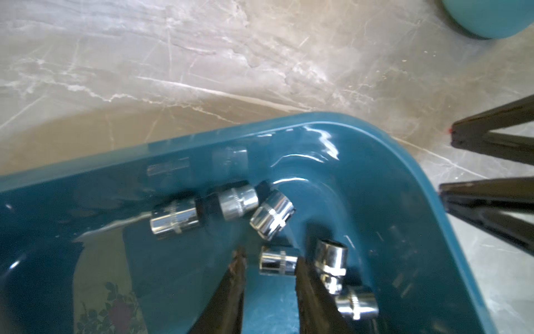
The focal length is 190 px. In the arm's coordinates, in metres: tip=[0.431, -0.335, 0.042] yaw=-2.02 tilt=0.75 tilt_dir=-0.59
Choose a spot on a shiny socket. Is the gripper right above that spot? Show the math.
Shiny socket: at (275, 211)
Where the gripper would land: (264, 260)
Gap right in the image ≈ 0.006 m
Gap up in the image ≈ 0.026 m
Image right, in the arm's axes = (cos(yaw), sin(yaw)) = (cos(-2.02), sin(-2.02)) = (-0.434, -0.901)
Image up, in the arm's axes = (-sin(yaw), cos(yaw)) = (0.901, -0.434)
Move = gap right × image right + gap up × image up = 0.006 × (-0.434, -0.901) + 0.026 × (0.901, -0.434) = (0.021, -0.017) m
Target = tip + move = (0.431, -0.335) + (0.021, -0.017) = (0.452, -0.352) m
Distance to move = √(0.021² + (-0.017)²) = 0.027 m
Lined up (within 0.02 m)? 0.027 ≥ 0.02, so no
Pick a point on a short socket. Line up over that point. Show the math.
Short socket: at (238, 199)
Where the gripper would land: (264, 260)
Gap right in the image ≈ -0.017 m
Gap up in the image ≈ 0.033 m
Image right, in the arm's axes = (cos(yaw), sin(yaw)) = (cos(-2.02), sin(-2.02)) = (-0.434, -0.901)
Image up, in the arm's axes = (-sin(yaw), cos(yaw)) = (0.901, -0.434)
Move = gap right × image right + gap up × image up = -0.017 × (-0.434, -0.901) + 0.033 × (0.901, -0.434) = (0.037, 0.001) m
Target = tip + move = (0.431, -0.335) + (0.037, 0.001) = (0.468, -0.334) m
Distance to move = √(0.037² + 0.001²) = 0.037 m
Already lined up (within 0.02 m)? 0.037 ≥ 0.02, so no
